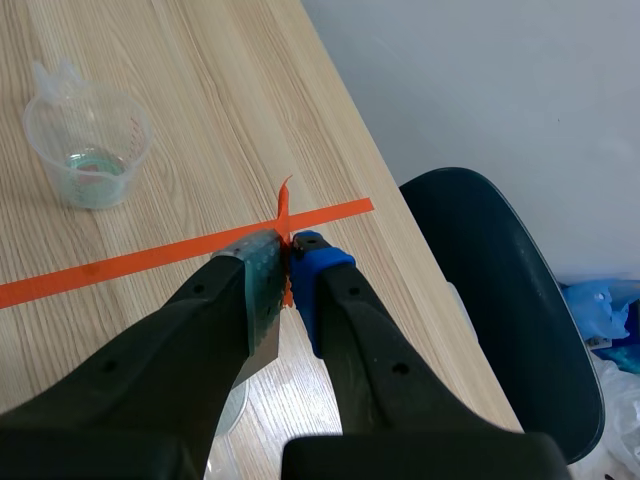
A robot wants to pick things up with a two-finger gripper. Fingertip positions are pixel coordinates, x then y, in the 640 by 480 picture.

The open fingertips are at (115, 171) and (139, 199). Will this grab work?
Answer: Yes

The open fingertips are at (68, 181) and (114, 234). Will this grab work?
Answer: No

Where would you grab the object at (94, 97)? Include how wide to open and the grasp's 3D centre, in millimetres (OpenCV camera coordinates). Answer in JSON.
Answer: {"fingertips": [[114, 148], [166, 130]], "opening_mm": 52, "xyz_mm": [-172, -92, 364]}

